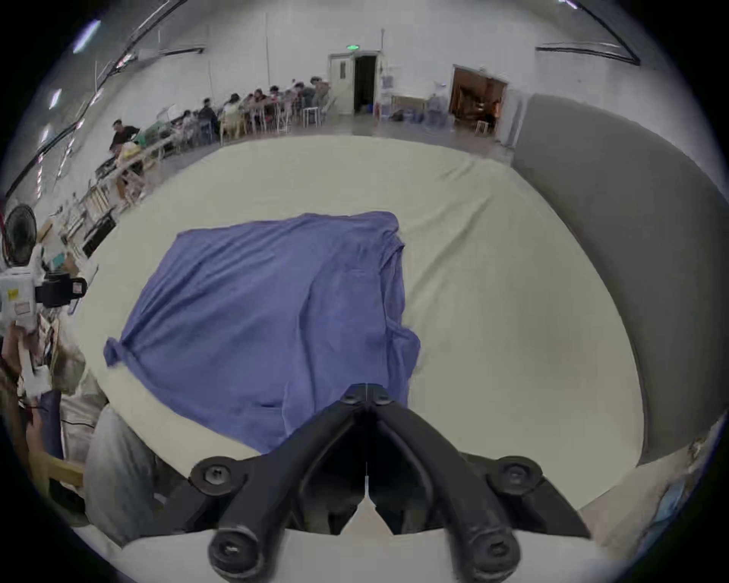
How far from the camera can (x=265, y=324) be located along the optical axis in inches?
11.44

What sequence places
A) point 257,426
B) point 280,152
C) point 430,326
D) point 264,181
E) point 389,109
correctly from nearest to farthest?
point 257,426, point 430,326, point 264,181, point 280,152, point 389,109

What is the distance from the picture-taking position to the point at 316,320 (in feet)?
0.968

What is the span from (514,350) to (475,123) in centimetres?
812.8

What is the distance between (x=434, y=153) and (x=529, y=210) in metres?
0.532

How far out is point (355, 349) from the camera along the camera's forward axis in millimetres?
265

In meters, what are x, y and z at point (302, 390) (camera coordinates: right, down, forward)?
(-0.074, 0.118, 0.233)

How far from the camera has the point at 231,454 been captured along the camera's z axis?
0.183m

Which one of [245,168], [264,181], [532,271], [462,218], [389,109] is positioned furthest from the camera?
[389,109]

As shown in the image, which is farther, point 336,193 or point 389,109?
point 389,109

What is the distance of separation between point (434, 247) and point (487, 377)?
261 mm

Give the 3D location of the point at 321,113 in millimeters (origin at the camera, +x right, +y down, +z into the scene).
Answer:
(-1018, -4254, 3947)

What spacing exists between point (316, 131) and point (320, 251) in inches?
178.80

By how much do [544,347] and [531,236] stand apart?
0.354 metres

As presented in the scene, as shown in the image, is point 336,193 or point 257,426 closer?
point 257,426

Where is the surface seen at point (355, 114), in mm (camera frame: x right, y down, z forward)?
(-283, -5451, 5179)

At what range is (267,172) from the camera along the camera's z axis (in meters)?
0.669

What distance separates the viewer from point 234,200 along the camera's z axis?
0.533 m

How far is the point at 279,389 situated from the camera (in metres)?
0.234

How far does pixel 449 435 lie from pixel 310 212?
503 mm

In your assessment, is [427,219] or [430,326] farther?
[427,219]

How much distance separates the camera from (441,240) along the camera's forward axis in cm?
42.4

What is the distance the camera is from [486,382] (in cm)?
24.4
